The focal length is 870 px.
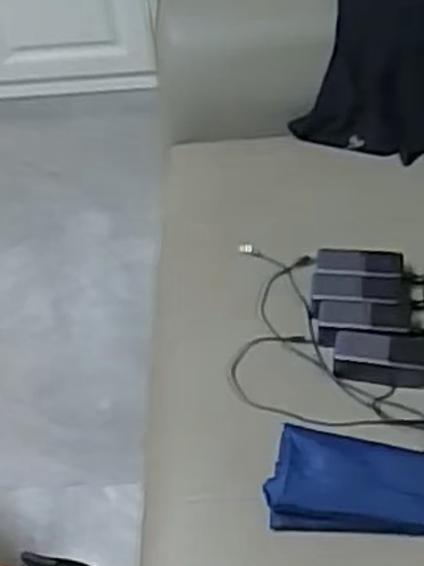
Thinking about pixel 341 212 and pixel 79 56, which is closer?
pixel 341 212

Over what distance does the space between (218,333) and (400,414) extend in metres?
0.302

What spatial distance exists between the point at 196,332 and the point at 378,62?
23.92 inches

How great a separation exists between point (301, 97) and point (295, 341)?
0.687 metres

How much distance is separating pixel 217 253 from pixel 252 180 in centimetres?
23.9

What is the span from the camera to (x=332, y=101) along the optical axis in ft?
5.300

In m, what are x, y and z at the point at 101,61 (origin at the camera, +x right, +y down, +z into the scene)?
(-0.319, -0.632, 2.557)

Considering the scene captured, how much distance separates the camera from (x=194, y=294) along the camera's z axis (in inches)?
55.35

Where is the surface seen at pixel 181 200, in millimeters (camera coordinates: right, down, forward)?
(-58, -154, 1660)

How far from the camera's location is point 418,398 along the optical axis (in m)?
1.221

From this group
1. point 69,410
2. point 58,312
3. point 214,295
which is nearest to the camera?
point 214,295

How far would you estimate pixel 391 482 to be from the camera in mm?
1079

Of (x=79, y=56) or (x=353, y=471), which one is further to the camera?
(x=79, y=56)

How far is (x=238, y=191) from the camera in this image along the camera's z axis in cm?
164.6

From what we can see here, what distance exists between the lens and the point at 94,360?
1.918 m

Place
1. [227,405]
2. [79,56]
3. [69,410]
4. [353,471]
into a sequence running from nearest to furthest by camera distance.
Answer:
[353,471] < [227,405] < [69,410] < [79,56]

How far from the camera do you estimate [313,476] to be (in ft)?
3.551

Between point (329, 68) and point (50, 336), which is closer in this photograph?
point (329, 68)

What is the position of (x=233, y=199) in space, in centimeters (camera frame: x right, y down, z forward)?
(3.9, -15.5, 164.9)

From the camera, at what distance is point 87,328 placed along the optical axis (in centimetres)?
202.0

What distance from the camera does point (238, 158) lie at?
164.6cm

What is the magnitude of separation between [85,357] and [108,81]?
39.18 inches

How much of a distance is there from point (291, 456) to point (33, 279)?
1262 mm
